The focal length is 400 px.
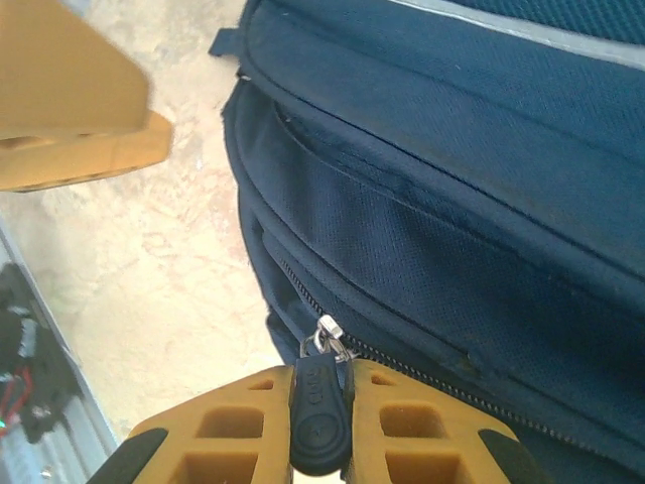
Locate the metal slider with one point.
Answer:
(329, 336)

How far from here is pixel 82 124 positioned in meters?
0.077

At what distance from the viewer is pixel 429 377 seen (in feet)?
0.393

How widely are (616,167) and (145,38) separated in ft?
1.462

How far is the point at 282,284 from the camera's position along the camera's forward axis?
171mm

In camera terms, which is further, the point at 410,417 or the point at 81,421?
the point at 81,421

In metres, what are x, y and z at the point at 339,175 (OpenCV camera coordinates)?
(0.006, -0.024, 0.148)

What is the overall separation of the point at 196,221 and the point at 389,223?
0.226 m

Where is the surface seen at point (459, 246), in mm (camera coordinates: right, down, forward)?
(41, 2, 121)

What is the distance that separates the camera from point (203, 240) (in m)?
0.312

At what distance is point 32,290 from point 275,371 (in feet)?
1.505

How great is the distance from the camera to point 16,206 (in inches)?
19.18

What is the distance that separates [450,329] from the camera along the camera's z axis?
11.9 centimetres

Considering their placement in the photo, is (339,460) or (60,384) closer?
(339,460)

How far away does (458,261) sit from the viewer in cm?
12.1

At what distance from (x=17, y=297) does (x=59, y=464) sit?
0.182 meters

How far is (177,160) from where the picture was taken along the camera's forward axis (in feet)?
1.144

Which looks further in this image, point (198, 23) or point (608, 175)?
point (198, 23)
